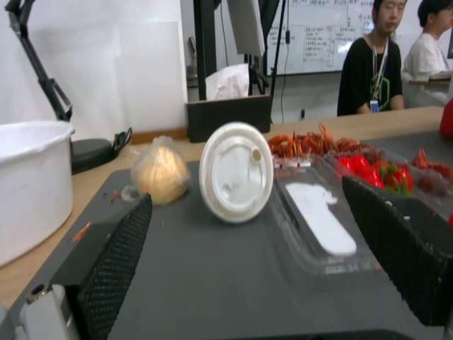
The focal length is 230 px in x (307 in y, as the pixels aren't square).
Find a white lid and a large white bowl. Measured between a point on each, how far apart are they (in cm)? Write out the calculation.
White lid: at (236, 172), depth ~ 25.9 cm
Large white bowl: at (28, 179), depth ~ 24.4 cm
Difference in the image plane ~ 22.4 cm
Depth difference = 25.9 - 24.4 = 1.5 cm
Distance = sqrt(difference in the image plane**2 + depth difference**2) = sqrt(22.4**2 + 1.5**2) = 22.5 cm
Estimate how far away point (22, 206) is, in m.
0.246
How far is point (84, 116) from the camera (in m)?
0.636
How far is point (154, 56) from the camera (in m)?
0.596
